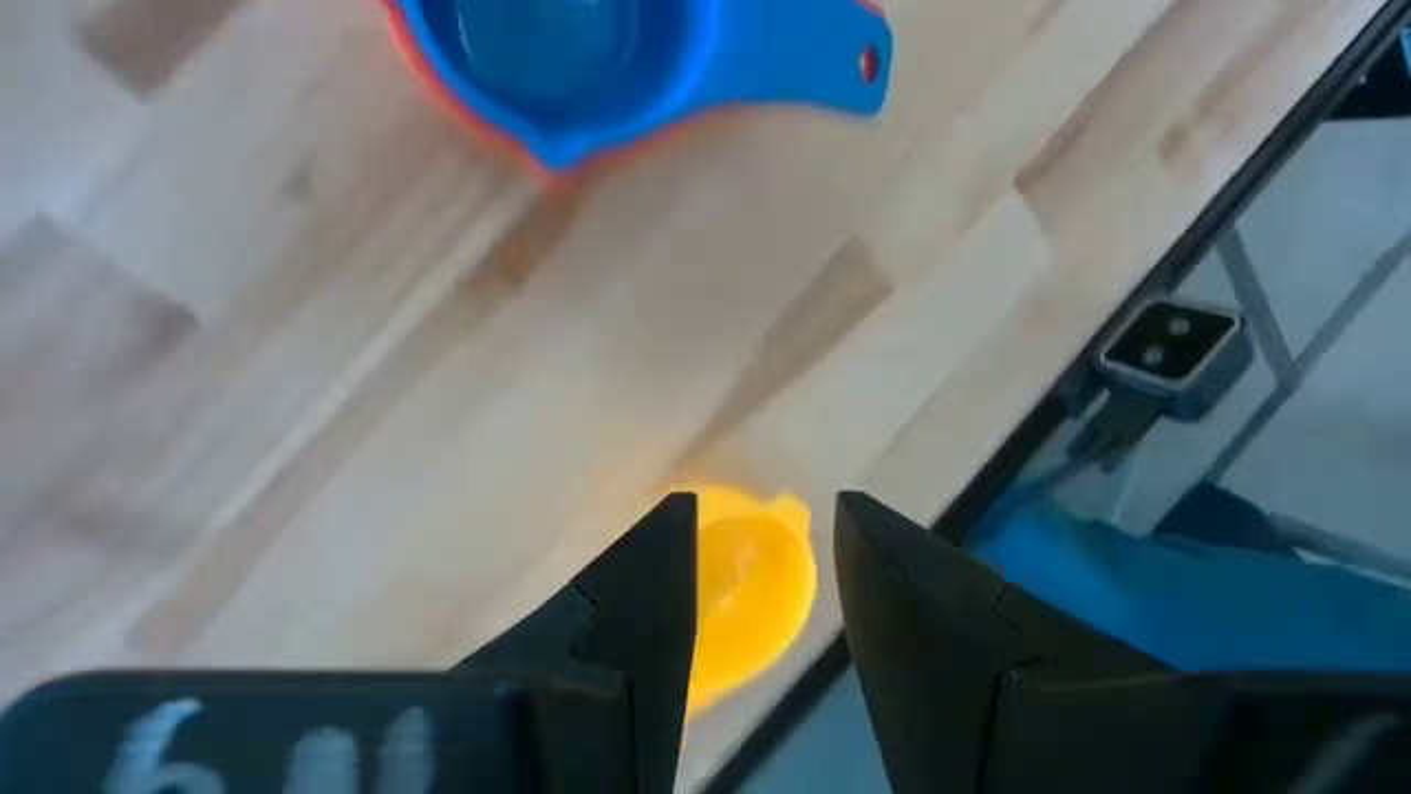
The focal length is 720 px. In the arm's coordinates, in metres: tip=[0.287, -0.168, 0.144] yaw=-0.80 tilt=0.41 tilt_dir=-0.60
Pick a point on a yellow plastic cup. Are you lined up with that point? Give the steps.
Yellow plastic cup: pixel (757, 570)
Going straight down, the gripper lands at: (563, 348)
Gap right in the image: about 0.064 m
Gap up in the image: about -0.087 m
Image right, in the arm's axes = (cos(yaw), sin(yaw)) = (cos(-0.80), sin(-0.80)) = (0.697, -0.717)
Image up, in the arm's axes = (-sin(yaw), cos(yaw)) = (0.717, 0.697)
Move = gap right * image right + gap up * image up = 0.064 * (0.697, -0.717) + (-0.087) * (0.717, 0.697) = (-0.018, -0.107) m
Goal = tip + move = (0.287, -0.168) + (-0.018, -0.107) = (0.269, -0.275) m
Length of the move = sqrt((-0.018)^2 + (-0.107)^2) = 0.109 m
Lined up (within 0.02 m)? 0.109 >= 0.02, so no
